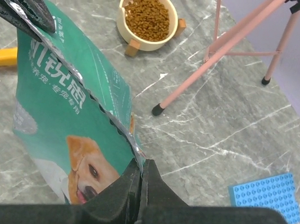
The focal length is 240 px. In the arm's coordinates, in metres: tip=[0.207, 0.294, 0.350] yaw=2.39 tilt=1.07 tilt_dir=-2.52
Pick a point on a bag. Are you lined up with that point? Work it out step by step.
Bag: at (62, 107)
Spot straight below the gripper: (92, 171)
Offset right in the image ≈ -0.050 m
Offset up in the image ≈ 0.045 m
Image right, in the arm's axes = (cos(yaw), sin(yaw)) = (cos(2.39), sin(2.39)) = (-0.731, 0.683)
Image up, in the arm's axes = (-sin(yaw), cos(yaw)) = (-0.683, -0.731)
Move = offset right * image right + offset up * image up = -0.050 * (-0.731, 0.683) + 0.045 * (-0.683, -0.731) = (0.006, -0.067) m
Target = tip + move = (0.207, 0.294) + (0.006, -0.067) = (0.213, 0.227) m
Length of the move = sqrt(0.006^2 + (-0.067)^2) = 0.067 m
Lined up (within 0.02 m)? 0.067 >= 0.02, so no
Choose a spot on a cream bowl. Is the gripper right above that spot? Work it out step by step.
Cream bowl: at (149, 46)
Spot straight below the gripper: (92, 171)
Offset right in the image ≈ 0.101 m
Offset up in the image ≈ 0.258 m
Image right, in the arm's axes = (cos(yaw), sin(yaw)) = (cos(2.39), sin(2.39)) = (-0.731, 0.683)
Image up, in the arm's axes = (-sin(yaw), cos(yaw)) = (-0.683, -0.731)
Move = offset right * image right + offset up * image up = 0.101 * (-0.731, 0.683) + 0.258 * (-0.683, -0.731) = (-0.250, -0.120) m
Target = tip + move = (0.207, 0.294) + (-0.250, -0.120) = (-0.043, 0.174) m
Length of the move = sqrt((-0.250)^2 + (-0.120)^2) = 0.277 m
Lined up (within 0.02 m)? 0.277 >= 0.02, so no
